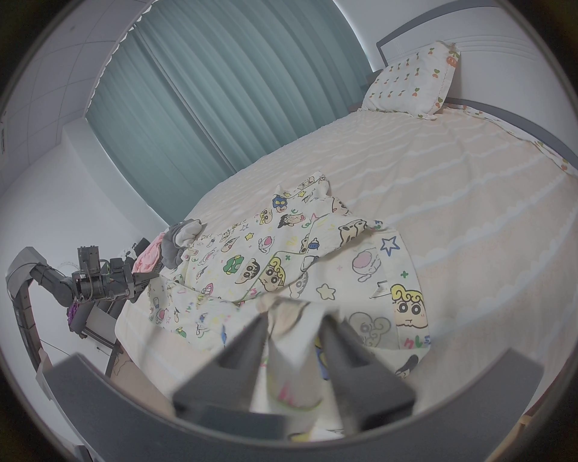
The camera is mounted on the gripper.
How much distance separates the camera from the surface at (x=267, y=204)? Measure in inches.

17.0 inches

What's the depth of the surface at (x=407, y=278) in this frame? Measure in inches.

5.2 inches

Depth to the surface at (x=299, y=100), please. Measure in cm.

114.5 centimetres

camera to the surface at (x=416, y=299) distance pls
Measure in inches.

4.6 inches

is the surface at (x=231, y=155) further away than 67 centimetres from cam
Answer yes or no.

Yes

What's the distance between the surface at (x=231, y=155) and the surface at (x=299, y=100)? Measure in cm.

89.0 centimetres

